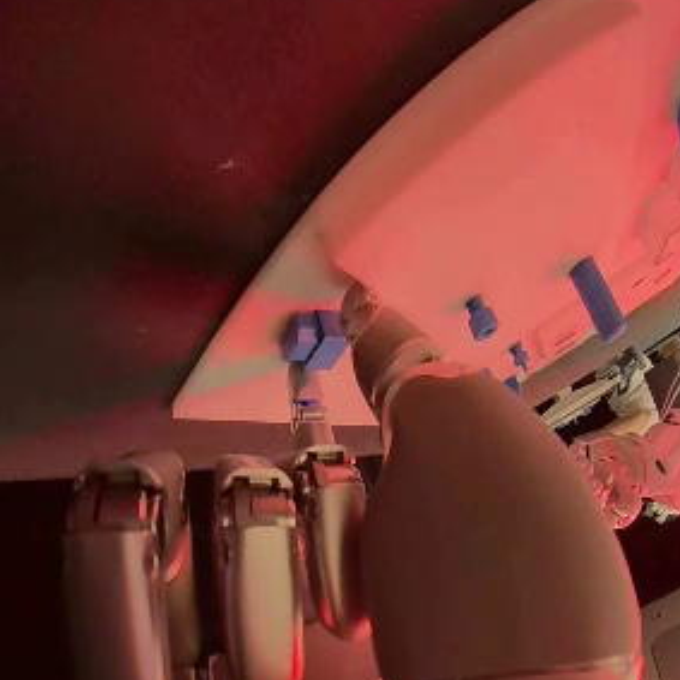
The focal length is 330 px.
* **real distance the spot at [150, 335] to the spot at [94, 414] (centimeters):** 5.7
* **closer: the spot at [217, 241] or the spot at [94, 414]:** spot at [217, 241]
* **Euclidean distance the spot at [217, 97] to the spot at [207, 404] (centimeters):** 12.8
* **distance between the spot at [217, 241] and the spot at [234, 176] (centimeters):** 2.1
* **farthest of the spot at [469, 138] and the spot at [207, 404]:** spot at [207, 404]
* **nearer the camera, the spot at [150, 335] or the spot at [234, 176]:** spot at [234, 176]
* **depth at the spot at [217, 97] (centimeters):** 7.3
